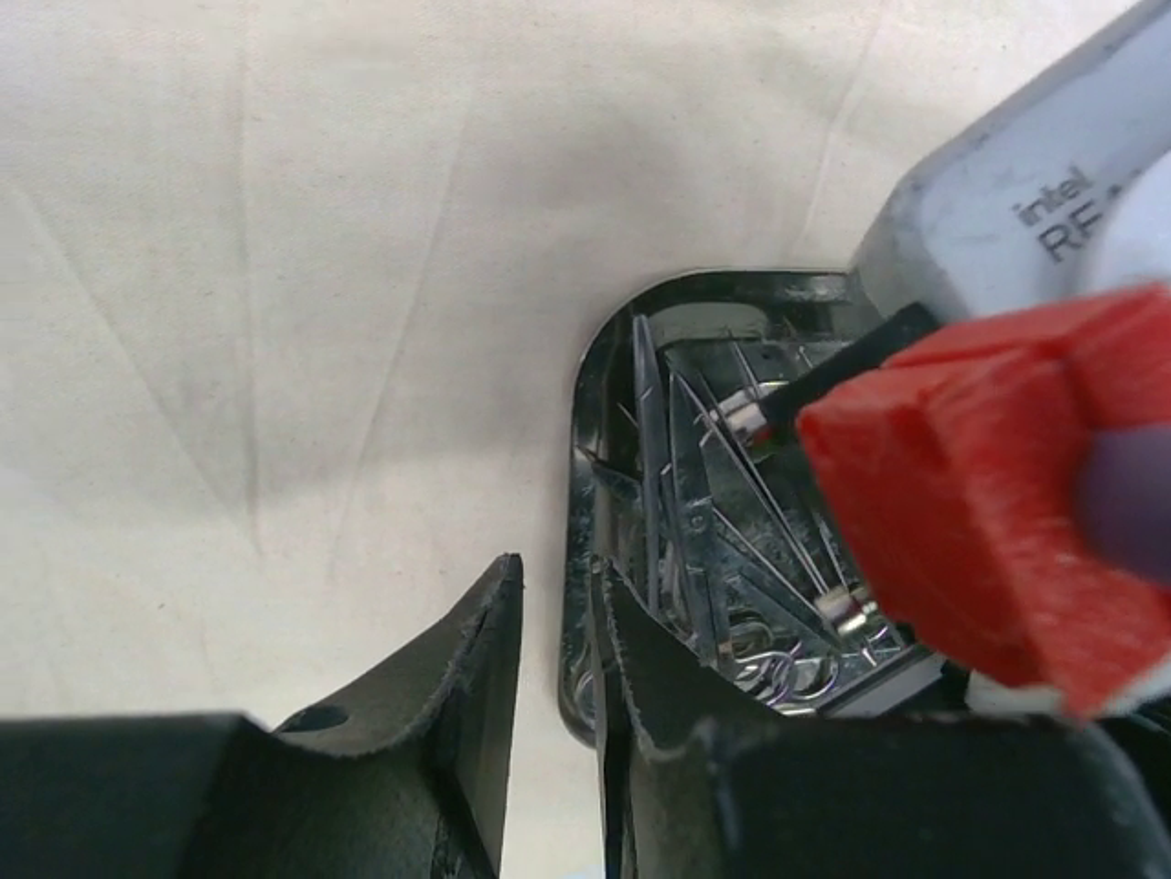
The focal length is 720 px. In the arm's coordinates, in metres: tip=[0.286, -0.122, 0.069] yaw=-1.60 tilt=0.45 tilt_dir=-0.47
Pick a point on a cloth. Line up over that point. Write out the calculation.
Cloth: pixel (322, 242)
Spot straight below the gripper: (526, 455)
Offset right in the image ≈ -0.044 m
Offset up in the image ≈ 0.058 m
Image right, in the arm's axes = (cos(yaw), sin(yaw)) = (cos(-1.60), sin(-1.60)) = (-0.029, -1.000)
Image up, in the arm's axes = (-sin(yaw), cos(yaw)) = (1.000, -0.029)
Move = offset right * image right + offset up * image up = -0.044 * (-0.029, -1.000) + 0.058 * (1.000, -0.029) = (0.059, 0.042) m
Target = tip + move = (0.286, -0.122) + (0.059, 0.042) = (0.345, -0.080) m
Length of the move = sqrt(0.059^2 + 0.042^2) = 0.072 m
Lined up before moving (within 0.02 m)? 0.072 >= 0.02, so no
